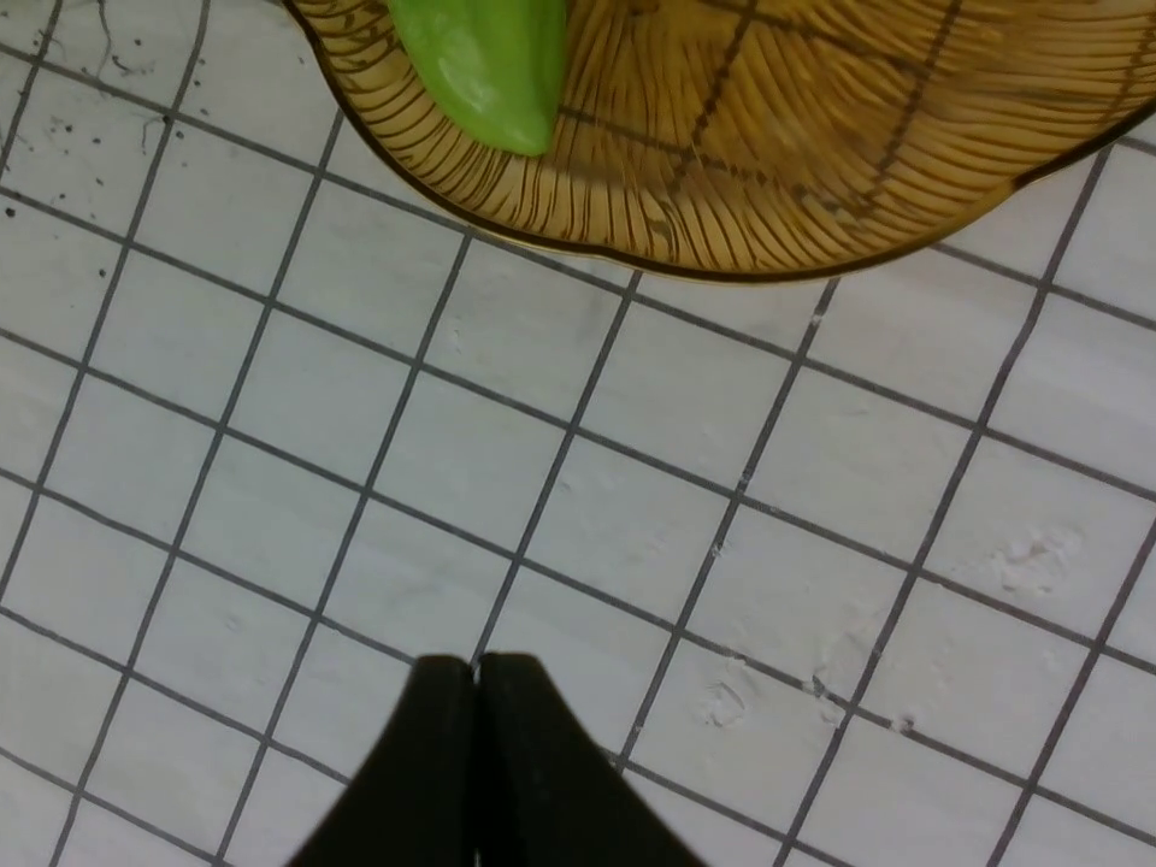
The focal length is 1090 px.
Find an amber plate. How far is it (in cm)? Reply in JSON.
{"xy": [789, 158], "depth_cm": 28.9}
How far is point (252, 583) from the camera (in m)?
0.323
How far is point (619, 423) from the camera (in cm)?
30.2
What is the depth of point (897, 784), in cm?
28.9
